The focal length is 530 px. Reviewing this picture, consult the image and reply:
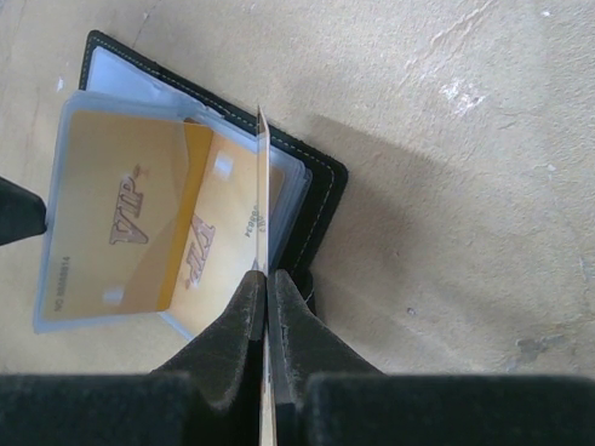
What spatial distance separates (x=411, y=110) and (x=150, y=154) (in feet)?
0.31

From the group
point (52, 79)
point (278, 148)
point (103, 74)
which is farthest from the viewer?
point (52, 79)

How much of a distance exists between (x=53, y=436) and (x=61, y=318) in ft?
0.62

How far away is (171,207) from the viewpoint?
0.676ft

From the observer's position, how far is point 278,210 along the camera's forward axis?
188mm

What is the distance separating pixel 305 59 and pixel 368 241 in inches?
2.66

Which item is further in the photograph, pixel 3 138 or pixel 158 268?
pixel 3 138

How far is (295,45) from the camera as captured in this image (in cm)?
18.8

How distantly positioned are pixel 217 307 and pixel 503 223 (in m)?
0.11

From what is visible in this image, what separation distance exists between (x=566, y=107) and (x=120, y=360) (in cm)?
23.4

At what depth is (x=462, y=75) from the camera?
0.15 meters

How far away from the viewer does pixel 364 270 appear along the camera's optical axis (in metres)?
0.18

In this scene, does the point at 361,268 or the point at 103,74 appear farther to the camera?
the point at 103,74

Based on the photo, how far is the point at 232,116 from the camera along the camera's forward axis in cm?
20.1

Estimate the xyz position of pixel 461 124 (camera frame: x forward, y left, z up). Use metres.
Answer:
(0.157, -0.048, 0.029)

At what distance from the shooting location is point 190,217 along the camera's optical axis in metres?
0.21

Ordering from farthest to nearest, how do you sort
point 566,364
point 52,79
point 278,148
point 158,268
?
1. point 52,79
2. point 158,268
3. point 278,148
4. point 566,364

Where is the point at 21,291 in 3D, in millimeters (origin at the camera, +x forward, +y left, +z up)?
(331, 180, -44)

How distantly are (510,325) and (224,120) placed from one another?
4.80 inches

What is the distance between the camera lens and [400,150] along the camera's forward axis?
0.17 m

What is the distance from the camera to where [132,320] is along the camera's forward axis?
262 millimetres

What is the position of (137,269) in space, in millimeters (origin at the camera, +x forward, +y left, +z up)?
(210, 65, -19)

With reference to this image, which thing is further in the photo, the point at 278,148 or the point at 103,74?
the point at 103,74
